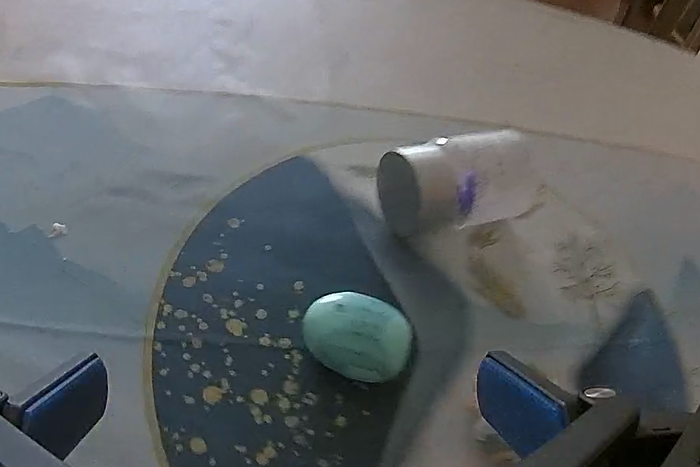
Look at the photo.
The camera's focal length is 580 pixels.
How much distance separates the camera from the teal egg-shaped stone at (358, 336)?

In this image, the depth of the teal egg-shaped stone at (358, 336) is roughly 19.8 centimeters.

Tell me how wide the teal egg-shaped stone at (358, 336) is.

The real-world width of the teal egg-shaped stone at (358, 336) is close to 4.1 centimeters.

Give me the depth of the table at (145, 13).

Seen from the camera, the table at (145, 13) lies at a depth of 34.4 centimeters.

